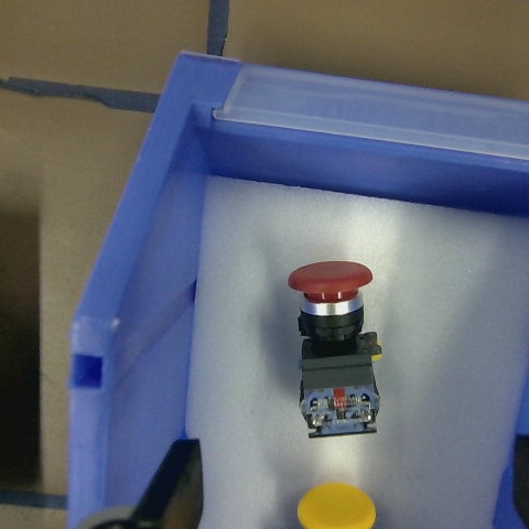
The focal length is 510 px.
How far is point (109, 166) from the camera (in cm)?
27.7
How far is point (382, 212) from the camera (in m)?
0.252
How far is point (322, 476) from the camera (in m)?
0.274
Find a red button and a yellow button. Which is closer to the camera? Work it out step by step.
Red button: pixel (328, 281), depth ≈ 22.3 cm
Yellow button: pixel (333, 506), depth ≈ 25.9 cm
Comparison: 22.3 < 25.9
Answer: red button
